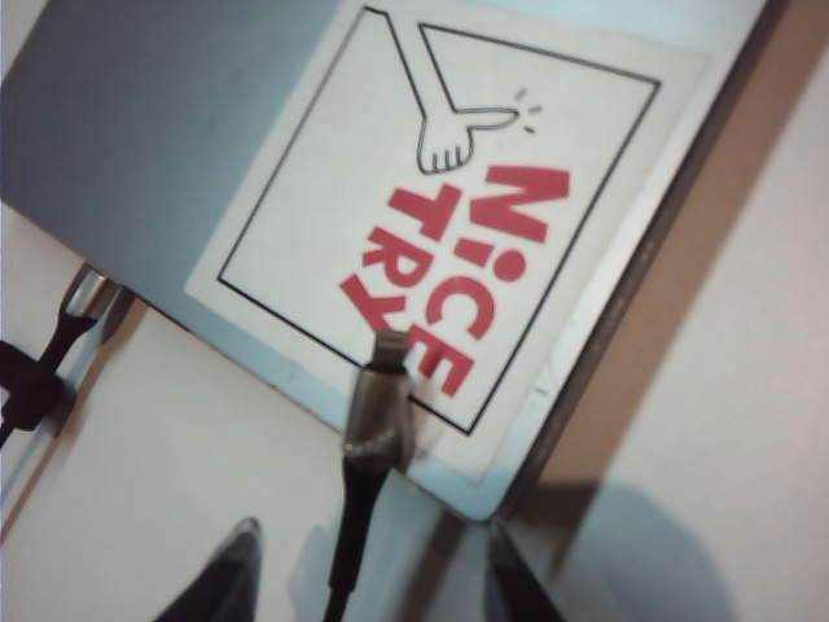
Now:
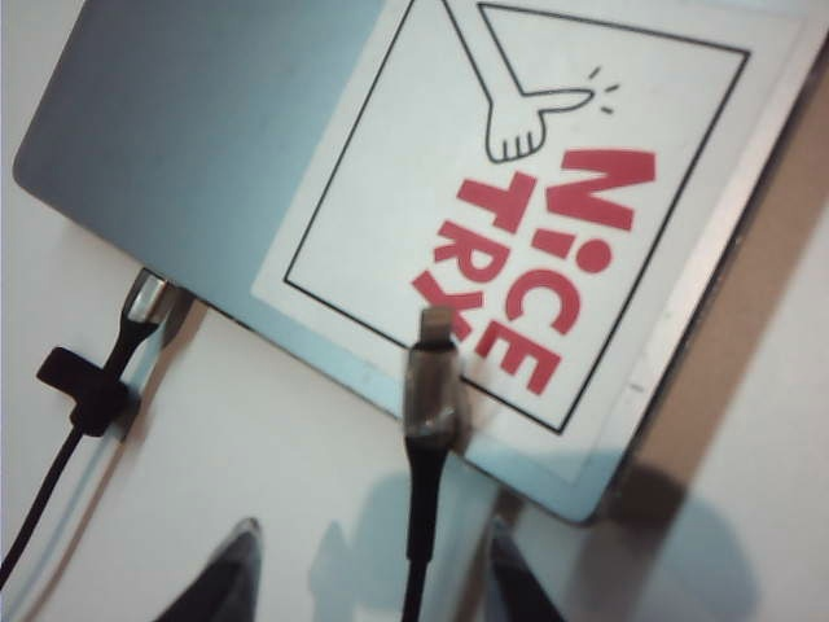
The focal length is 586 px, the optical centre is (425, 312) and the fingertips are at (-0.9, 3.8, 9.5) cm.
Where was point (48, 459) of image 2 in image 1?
out of view
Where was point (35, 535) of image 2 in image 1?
out of view
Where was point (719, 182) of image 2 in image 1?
[626, 201]
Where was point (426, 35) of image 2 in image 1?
[370, 51]
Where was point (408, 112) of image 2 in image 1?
[348, 122]
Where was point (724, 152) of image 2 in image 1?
[632, 173]
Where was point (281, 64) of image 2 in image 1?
[231, 69]
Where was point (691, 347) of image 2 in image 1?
[600, 351]
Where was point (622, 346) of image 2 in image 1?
[530, 351]
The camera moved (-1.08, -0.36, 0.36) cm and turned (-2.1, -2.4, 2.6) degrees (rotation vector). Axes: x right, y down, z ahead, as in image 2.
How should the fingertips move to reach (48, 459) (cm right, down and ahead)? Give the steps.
Same point in image 1: out of view, so can't triangulate
Estimated depth ≈ 20.5 cm
Right of the camera = (x − centre x) × depth / focal length = (48 − 425) × 20.5 / 586 = -13.2 cm
Down from the camera = (y − centre y) × depth / focal length = (459 − 312) × 20.5 / 586 = 5.1 cm
Offset = (right, down, depth) − fingertips = (-13.2, 5.1, 20.5) − (-0.9, 3.8, 9.5) = (-12.3, 1.3, 11.0) cm
Is that point where the fingertips would close? no
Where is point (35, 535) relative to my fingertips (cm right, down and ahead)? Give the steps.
Same point in image 1: out of view, so can't triangulate
Estimated depth ≈ 20.0 cm
Right of the camera = (x − centre x) × depth / focal length = (35 − 425) × 20.0 / 586 = -13.3 cm
Down from the camera = (y − centre y) × depth / focal length = (535 − 312) × 20.0 / 586 = 7.6 cm
Offset = (right, down, depth) − fingertips = (-13.3, 7.6, 20.0) − (-0.9, 3.8, 9.5) = (-12.4, 3.8, 10.5) cm
Is that point where the fingertips would close? no
